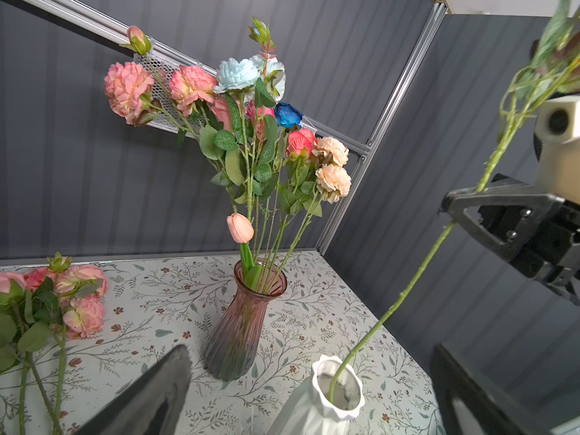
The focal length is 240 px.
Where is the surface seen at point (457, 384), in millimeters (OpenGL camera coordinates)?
(53, -50, -73)

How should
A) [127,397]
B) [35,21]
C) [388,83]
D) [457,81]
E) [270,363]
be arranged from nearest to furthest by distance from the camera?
[127,397], [35,21], [270,363], [457,81], [388,83]

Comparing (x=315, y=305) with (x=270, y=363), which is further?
(x=315, y=305)

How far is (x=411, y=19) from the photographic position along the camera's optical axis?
75.1 centimetres

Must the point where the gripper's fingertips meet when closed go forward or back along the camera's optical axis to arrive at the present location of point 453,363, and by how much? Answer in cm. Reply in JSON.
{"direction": "back", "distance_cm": 1.8}

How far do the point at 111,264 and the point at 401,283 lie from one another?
858 mm

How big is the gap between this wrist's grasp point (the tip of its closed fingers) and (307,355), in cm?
58.0

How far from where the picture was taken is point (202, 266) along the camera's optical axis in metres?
0.728

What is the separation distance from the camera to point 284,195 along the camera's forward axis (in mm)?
480

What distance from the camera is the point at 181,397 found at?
9.1 centimetres

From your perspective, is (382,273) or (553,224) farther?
(382,273)

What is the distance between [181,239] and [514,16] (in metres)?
1.112

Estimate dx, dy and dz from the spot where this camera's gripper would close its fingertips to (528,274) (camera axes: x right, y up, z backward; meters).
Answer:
(0.204, 0.004, -0.103)

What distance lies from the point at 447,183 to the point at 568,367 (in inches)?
19.98

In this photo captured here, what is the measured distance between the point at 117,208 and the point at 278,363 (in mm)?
508

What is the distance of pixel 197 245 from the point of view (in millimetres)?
791

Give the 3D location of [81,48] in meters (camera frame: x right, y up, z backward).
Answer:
(-0.353, 0.270, -0.450)

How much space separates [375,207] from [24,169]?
3.078 ft

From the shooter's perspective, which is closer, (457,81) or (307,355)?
(307,355)

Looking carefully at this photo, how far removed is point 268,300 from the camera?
0.416 meters

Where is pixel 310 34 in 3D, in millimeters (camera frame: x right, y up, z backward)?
(54, 436, -620)

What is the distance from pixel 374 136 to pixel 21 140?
0.937m

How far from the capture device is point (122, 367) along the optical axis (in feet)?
1.468

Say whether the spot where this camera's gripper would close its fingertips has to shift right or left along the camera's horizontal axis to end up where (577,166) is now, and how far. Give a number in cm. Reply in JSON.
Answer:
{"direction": "right", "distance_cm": 23.3}

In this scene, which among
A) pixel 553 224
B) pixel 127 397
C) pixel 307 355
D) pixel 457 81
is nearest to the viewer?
pixel 127 397

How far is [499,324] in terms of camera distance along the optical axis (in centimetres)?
61.9

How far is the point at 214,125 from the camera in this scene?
406mm
